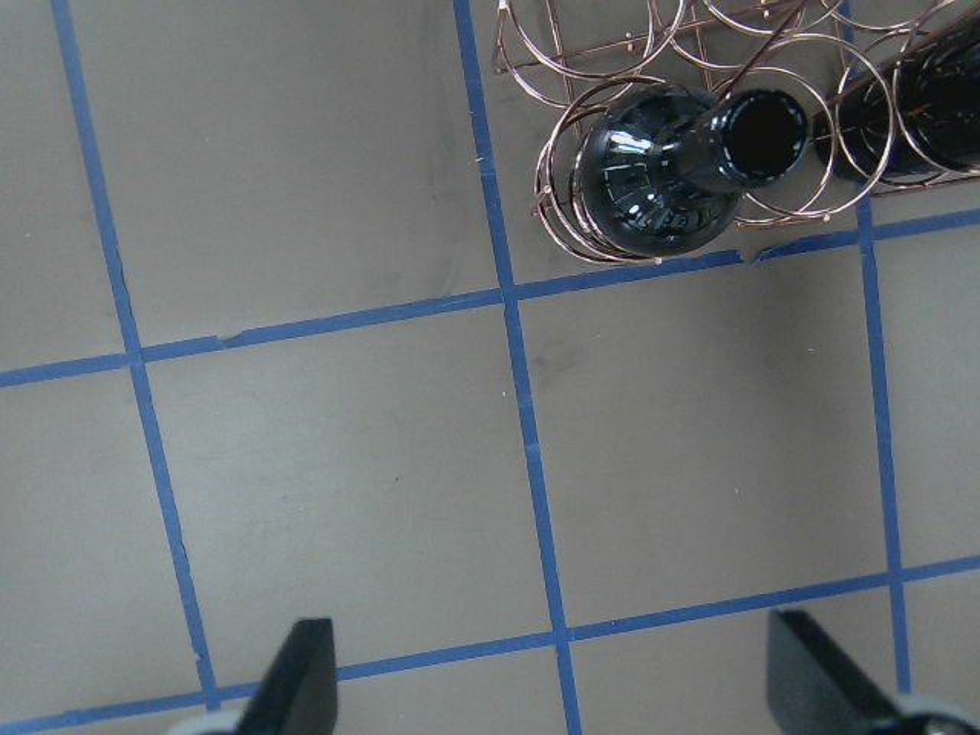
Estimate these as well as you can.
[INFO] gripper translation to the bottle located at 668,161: 5.3 centimetres to the right, 12.6 centimetres up and 11.8 centimetres forward
